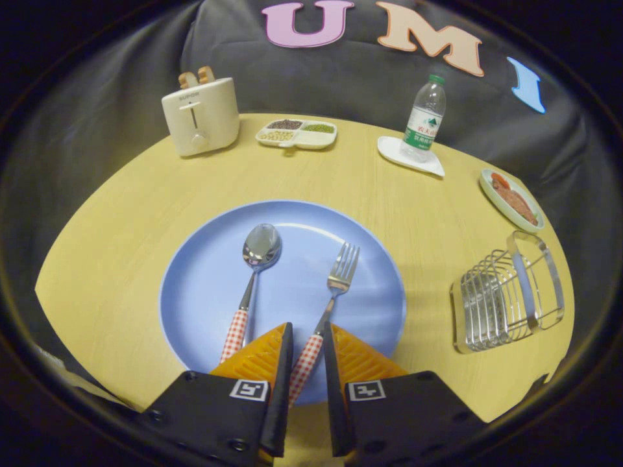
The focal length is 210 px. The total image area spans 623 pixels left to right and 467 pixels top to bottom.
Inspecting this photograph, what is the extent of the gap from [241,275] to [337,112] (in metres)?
0.658

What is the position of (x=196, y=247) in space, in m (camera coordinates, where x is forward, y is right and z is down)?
(0.190, -0.114, 0.015)

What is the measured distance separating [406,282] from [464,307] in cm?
7.2

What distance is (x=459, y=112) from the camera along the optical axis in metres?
0.434

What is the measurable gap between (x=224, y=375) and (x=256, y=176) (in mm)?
304

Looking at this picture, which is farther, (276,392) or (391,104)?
(391,104)

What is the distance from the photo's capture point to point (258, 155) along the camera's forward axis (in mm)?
359

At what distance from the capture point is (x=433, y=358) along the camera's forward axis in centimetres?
14.5

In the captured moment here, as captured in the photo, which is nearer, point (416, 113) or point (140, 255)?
point (140, 255)

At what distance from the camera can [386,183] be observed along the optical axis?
0.316 meters

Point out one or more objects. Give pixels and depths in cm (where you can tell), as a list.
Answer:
- blue plate [200,285]: 17.9 cm
- fork [328,303]: 17.8 cm
- wire cutlery holder [505,295]
- desk [109,259]

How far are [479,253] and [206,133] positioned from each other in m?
0.511

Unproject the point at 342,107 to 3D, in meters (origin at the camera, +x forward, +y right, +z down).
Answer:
(0.569, 0.099, -0.471)

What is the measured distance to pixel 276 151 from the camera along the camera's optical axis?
36.9 centimetres

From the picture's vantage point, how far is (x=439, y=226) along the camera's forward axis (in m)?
0.261

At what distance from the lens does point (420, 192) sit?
0.309 meters

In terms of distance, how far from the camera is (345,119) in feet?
1.992

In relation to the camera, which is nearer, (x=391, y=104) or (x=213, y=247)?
(x=213, y=247)
